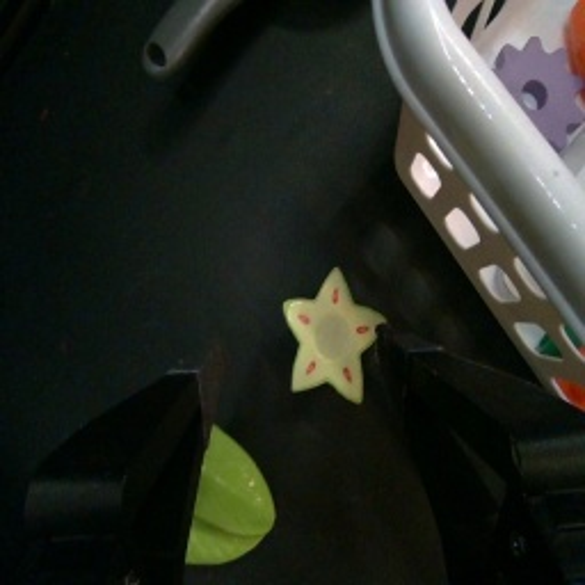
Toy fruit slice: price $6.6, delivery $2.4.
**Depth to the point at (x=373, y=87), please. Reply in plain English.**
About 19.4 centimetres from the camera.

**Guess how far the point at (x=245, y=147) is from the lens. Reply in plain English.**
Maybe 19.6 centimetres.

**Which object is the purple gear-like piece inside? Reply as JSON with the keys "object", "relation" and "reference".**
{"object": "purple gear-like piece", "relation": "in", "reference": "white basket"}

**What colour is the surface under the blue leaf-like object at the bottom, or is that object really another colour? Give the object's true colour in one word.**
Green

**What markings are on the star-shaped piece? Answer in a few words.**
Small red seed-like marks around a pale centre

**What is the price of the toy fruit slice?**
The toy fruit slice costs $6.6.

**Where along the depth axis is the starfruit at (x=332, y=339), counting from the camera? Reply in plain English.**
16.0 centimetres, roughly.

